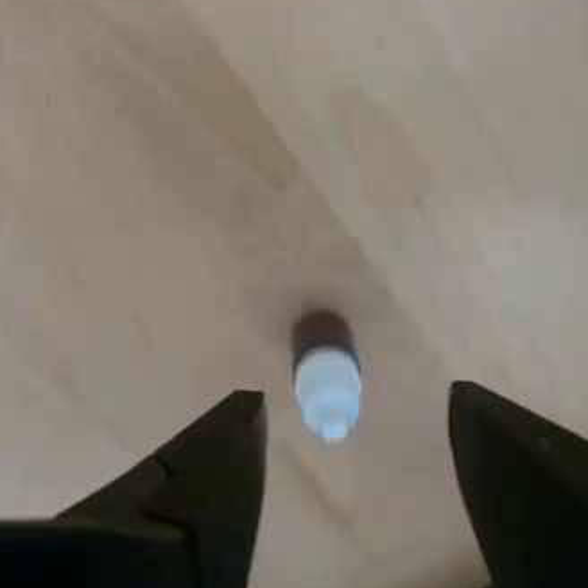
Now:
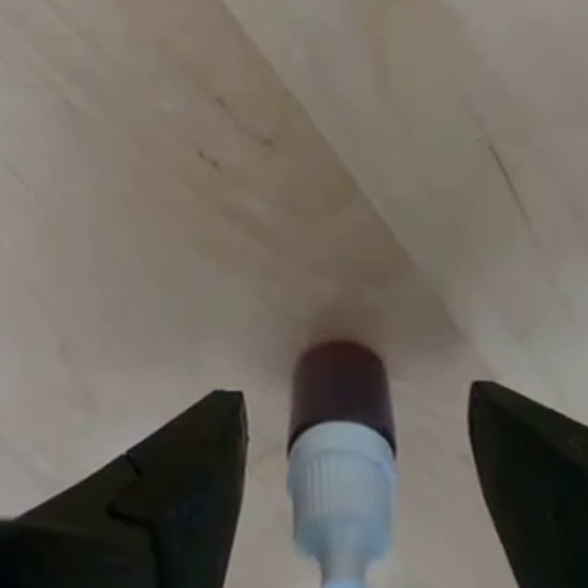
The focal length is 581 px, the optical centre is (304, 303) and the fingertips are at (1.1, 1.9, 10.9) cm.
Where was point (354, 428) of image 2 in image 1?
[333, 361]
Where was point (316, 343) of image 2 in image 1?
[305, 313]
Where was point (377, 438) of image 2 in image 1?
[348, 364]
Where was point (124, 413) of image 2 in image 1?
[178, 369]
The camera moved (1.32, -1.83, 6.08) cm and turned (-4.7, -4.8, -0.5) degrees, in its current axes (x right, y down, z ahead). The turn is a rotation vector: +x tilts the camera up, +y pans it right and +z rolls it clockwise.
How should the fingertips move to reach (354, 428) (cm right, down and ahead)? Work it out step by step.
Match in image 1: (333, 361)
Lens distortion: small
Corrected for the turn = (333, 361) rotated by (4.7, 4.8, 0.5) degrees = (382, 314)
Disparity in y = 314 - 428 = -114 px
Pixels from centre = 314 - 303 = 11 px
Depth = (focal length * move down - pixels from centre * move ahead) / disparity = (581 * (-1.83) - 11 * 6.08) / (-114) = (-1063.23 - 66.88) / (-114) = -1130.11 / (-114) = 9.9 cm
Right of the camera = (x - centre x) * depth / focal length = (354 - 304) * 9.9 / 581 = 0.9 cm
Down from the camera = (y - centre y) * depth / focal length = (428 - 303) * 9.9 / 581 = 2.1 cm
Offset = (right, down, depth) - fingertips = (0.9, 2.1, 9.9) - (1.1, 1.9, 10.9) = (-0.2, 0.2, -1.0) cm
If I closed now, would that point be between the fingertips? yes
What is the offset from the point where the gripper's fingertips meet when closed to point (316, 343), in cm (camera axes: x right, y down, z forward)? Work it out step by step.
Match in image 1: (305, 313)
Lens distortion: small
Corrected for the turn = (305, 313) rotated by (4.7, 4.8, 0.5) degrees = (354, 265)
Disparity in y = 265 - 343 = -78 px
Pixels from centre = 265 - 303 = -38 px
Depth = (focal length * move down - pixels from centre * move ahead) / disparity = (581 * (-1.83) - (-38) * 6.08) / (-78) = (-1063.23 - (-231.04)) / (-78) = -832.19 / (-78) = 10.7 cm
Right of the camera = (x - centre x) * depth / focal length = (316 - 304) * 10.7 / 581 = 0.2 cm
Down from the camera = (y - centre y) * depth / focal length = (343 - 303) * 10.7 / 581 = 0.7 cm
Offset = (right, down, depth) - fingertips = (0.2, 0.7, 10.7) - (1.1, 1.9, 10.9) = (-0.9, -1.2, -0.2) cm
If I closed now, would that point be between the fingertips? maybe
